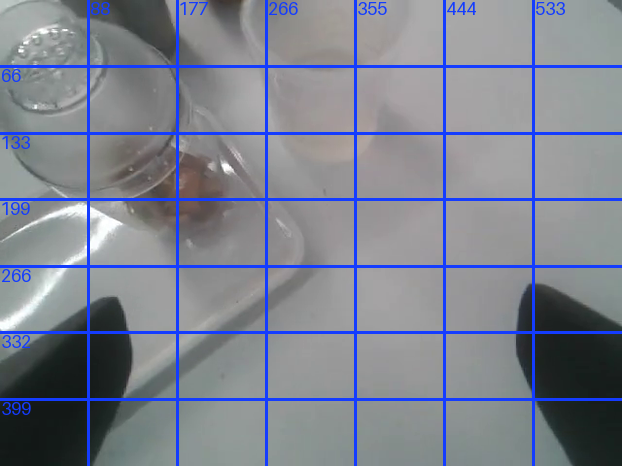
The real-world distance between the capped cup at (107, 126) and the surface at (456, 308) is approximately 274 millimeters.
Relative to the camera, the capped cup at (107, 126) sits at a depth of 219 millimeters.
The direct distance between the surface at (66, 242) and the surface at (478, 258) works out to 323 millimeters.
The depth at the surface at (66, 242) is 380 millimeters.
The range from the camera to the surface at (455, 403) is 346 millimeters.
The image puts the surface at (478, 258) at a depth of 375 millimeters.
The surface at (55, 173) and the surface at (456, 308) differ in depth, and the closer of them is the surface at (55, 173).
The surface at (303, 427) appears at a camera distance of 343 millimeters.
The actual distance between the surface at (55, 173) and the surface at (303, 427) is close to 237 millimeters.
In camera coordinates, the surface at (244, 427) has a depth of 340 millimeters.
